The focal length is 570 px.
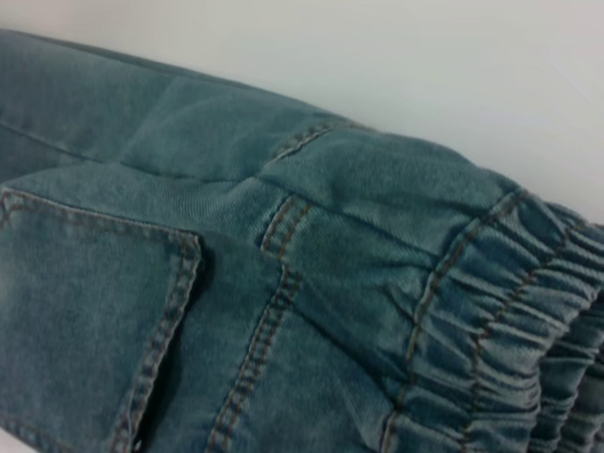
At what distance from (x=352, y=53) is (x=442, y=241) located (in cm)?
13.5

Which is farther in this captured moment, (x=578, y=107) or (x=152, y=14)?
(x=152, y=14)

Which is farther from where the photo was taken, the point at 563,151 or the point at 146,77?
the point at 146,77

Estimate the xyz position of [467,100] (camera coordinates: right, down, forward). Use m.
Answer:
(0.071, -0.057, 0.257)

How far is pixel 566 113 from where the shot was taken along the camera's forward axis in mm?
239

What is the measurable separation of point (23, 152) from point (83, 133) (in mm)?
43

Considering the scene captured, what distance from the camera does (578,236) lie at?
18.7 cm

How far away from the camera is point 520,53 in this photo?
25.7 cm

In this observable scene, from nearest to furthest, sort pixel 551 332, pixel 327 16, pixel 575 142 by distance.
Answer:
pixel 551 332 → pixel 575 142 → pixel 327 16

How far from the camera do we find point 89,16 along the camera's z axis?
0.374 meters

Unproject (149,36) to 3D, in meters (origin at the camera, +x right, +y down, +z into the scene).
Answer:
(-0.095, -0.115, 0.346)

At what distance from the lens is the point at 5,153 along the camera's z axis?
0.338 meters

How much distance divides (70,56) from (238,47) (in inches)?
4.27

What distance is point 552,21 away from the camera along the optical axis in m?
0.257

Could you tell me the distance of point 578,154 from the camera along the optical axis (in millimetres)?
231

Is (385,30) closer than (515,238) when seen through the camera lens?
No

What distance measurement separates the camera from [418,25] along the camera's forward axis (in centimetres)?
28.1

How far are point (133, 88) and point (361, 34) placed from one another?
129mm

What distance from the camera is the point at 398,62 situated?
0.910 feet

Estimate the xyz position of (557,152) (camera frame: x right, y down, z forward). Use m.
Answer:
(0.101, -0.031, 0.235)

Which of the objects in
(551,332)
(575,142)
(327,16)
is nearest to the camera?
(551,332)

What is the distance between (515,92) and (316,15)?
0.115 m
